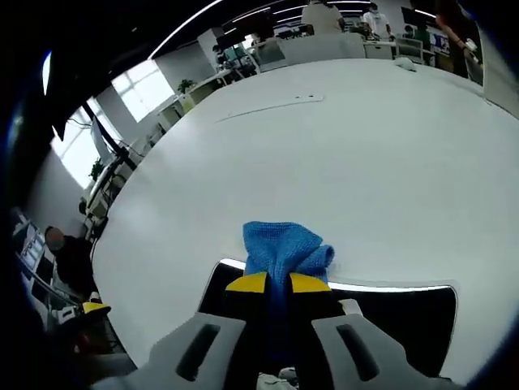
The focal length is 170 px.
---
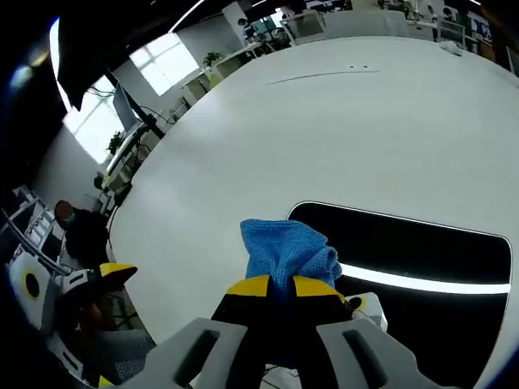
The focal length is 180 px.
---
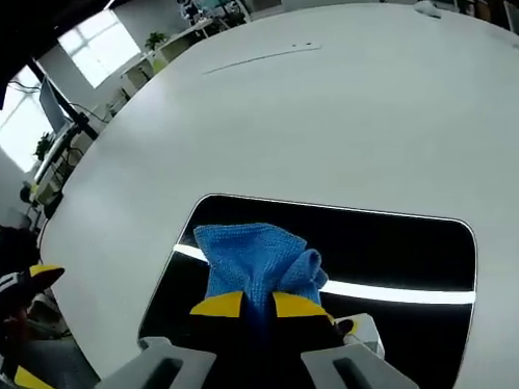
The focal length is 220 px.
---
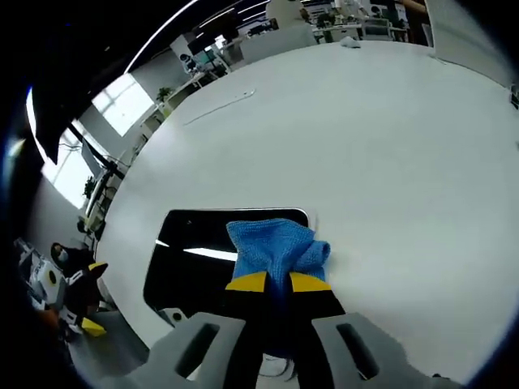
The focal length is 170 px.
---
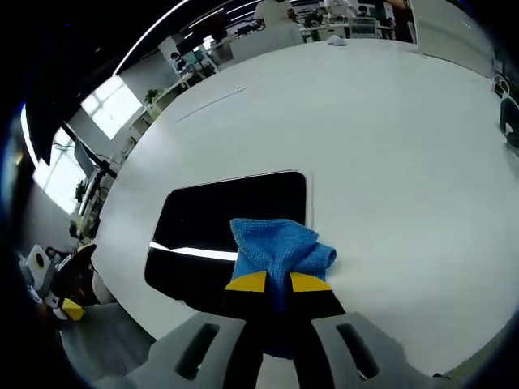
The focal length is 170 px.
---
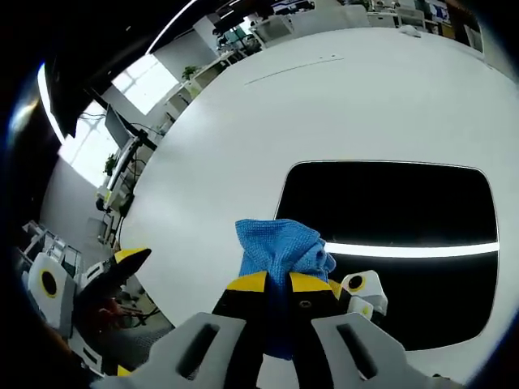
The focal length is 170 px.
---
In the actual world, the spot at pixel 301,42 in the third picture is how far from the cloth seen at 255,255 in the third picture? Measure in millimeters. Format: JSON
{"estimate_mm": 457}

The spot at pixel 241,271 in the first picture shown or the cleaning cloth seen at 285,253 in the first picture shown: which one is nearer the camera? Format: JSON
{"estimate": "cleaning cloth seen at 285,253 in the first picture shown"}

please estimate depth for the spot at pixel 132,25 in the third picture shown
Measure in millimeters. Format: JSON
{"estimate_mm": 3218}

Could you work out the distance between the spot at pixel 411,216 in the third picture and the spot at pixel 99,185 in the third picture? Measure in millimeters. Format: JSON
{"estimate_mm": 461}

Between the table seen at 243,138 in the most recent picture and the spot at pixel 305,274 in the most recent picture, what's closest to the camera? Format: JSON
{"estimate": "spot at pixel 305,274 in the most recent picture"}

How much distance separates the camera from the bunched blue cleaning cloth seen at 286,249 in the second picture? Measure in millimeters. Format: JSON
{"estimate_mm": 107}

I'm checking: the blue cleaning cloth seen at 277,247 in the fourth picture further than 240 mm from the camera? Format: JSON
{"estimate": false}

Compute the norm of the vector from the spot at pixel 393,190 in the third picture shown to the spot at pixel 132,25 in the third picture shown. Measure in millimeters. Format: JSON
{"estimate_mm": 5763}

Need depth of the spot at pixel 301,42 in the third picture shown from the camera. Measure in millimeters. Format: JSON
{"estimate_mm": 380}

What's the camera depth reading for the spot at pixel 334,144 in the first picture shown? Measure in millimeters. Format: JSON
{"estimate_mm": 209}

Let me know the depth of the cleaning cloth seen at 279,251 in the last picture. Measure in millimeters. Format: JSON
{"estimate_mm": 105}

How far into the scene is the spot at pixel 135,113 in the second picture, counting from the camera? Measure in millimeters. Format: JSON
{"estimate_mm": 723}

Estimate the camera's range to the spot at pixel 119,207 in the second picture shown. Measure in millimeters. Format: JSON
{"estimate_mm": 493}

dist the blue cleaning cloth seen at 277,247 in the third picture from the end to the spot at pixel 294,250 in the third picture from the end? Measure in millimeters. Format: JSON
{"estimate_mm": 13}

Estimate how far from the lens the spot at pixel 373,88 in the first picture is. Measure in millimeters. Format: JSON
{"estimate_mm": 288}

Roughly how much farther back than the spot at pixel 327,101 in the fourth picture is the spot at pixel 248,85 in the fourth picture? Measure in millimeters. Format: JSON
{"estimate_mm": 219}

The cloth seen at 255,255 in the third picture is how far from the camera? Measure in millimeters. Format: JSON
{"estimate_mm": 114}

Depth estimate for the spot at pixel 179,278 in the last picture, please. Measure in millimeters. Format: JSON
{"estimate_mm": 184}

